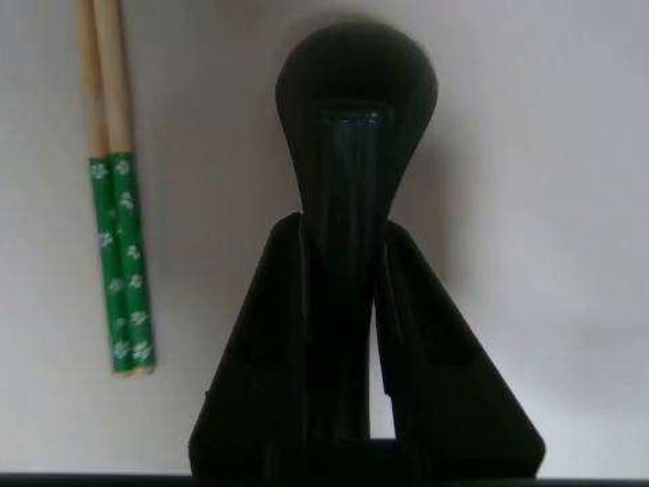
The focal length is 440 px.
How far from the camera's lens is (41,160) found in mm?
154

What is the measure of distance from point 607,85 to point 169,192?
0.153 meters

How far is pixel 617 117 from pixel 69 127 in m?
0.188

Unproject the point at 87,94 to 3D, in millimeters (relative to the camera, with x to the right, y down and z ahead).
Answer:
(-82, -51, 148)

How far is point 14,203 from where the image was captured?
15.6 cm

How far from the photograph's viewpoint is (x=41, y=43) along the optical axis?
5.76 inches

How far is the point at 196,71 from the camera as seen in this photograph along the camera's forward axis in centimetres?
15.1

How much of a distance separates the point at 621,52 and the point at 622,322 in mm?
94

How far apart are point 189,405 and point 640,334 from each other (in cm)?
17.0

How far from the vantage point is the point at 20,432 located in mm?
169

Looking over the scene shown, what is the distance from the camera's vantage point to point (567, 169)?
15.4cm

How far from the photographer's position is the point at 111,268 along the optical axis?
0.151 meters

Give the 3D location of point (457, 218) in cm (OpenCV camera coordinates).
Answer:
(4.6, -0.9, 15.6)

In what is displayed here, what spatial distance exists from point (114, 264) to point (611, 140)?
0.575ft

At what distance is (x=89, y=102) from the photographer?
0.148 m

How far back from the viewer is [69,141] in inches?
6.04

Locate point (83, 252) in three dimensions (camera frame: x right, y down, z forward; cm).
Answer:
(-8.9, 0.3, 15.9)

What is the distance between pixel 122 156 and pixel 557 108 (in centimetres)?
14.8
